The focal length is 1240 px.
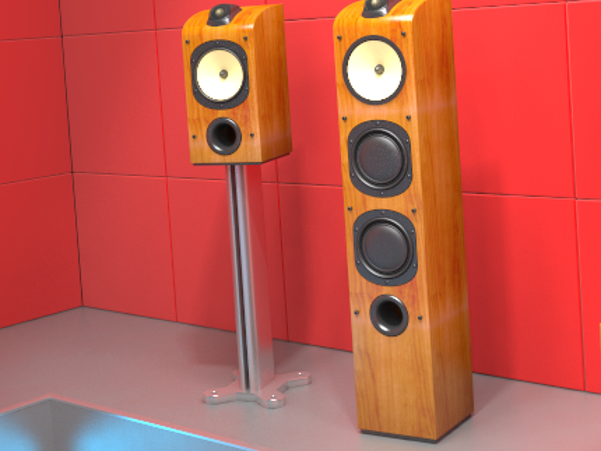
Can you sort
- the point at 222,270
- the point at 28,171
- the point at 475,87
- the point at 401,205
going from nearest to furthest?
the point at 401,205 < the point at 475,87 < the point at 222,270 < the point at 28,171

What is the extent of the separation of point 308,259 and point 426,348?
957mm

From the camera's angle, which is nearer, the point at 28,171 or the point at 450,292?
the point at 450,292

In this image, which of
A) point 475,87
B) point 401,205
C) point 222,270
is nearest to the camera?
point 401,205

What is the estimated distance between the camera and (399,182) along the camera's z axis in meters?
2.88

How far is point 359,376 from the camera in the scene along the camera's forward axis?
3.03m

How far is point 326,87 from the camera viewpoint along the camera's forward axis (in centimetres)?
367

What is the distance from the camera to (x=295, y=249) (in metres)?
3.85

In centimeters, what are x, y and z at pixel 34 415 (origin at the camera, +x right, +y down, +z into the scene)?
(-74, 52, 344)

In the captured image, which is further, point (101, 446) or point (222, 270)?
point (222, 270)

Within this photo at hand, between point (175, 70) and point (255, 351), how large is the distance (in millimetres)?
1148

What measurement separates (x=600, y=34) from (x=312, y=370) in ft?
4.09

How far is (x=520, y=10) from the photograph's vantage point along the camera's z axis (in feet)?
10.5

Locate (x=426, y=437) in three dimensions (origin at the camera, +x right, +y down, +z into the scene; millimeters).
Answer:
(290, 489, 2969)

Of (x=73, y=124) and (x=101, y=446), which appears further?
(x=73, y=124)

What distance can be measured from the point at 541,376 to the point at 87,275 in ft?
6.03

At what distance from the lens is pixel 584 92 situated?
3.14 metres

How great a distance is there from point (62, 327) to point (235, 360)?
82 centimetres

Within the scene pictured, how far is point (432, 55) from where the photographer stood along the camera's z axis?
290cm

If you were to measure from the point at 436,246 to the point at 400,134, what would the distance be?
0.92 ft

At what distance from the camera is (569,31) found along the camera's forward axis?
3.14 m

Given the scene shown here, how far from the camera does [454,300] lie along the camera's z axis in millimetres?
3037

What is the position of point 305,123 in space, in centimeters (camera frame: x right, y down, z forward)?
(1, -31, 375)
